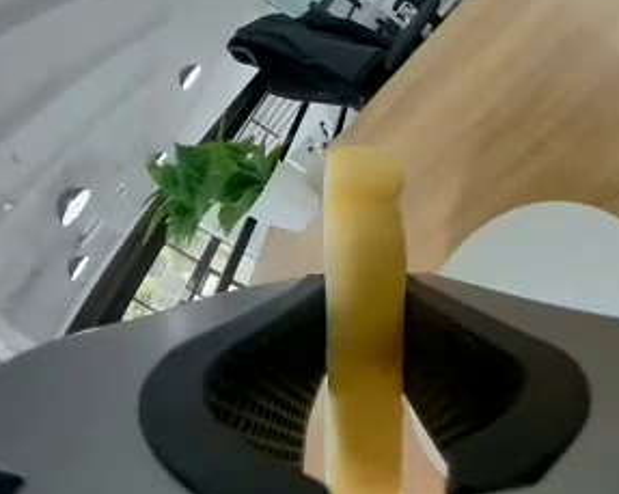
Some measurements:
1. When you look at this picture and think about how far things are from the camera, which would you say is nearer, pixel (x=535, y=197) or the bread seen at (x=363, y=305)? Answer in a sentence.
Looking at pixel (x=535, y=197) and the bread seen at (x=363, y=305), the camera sits closer to the bread seen at (x=363, y=305).
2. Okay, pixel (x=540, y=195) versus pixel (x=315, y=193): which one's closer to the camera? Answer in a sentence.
Comparing pixel (x=540, y=195) with pixel (x=315, y=193), the nearer to the camera is pixel (x=540, y=195).
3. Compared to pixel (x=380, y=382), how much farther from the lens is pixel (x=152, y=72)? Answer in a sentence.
Relative to the camera, pixel (x=152, y=72) is deeper than pixel (x=380, y=382) by 588.4 cm.
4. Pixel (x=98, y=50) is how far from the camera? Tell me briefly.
Measured from the camera, pixel (x=98, y=50) is 393.7 cm away.
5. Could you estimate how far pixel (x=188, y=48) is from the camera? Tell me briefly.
The image puts pixel (x=188, y=48) at a depth of 585.9 cm.
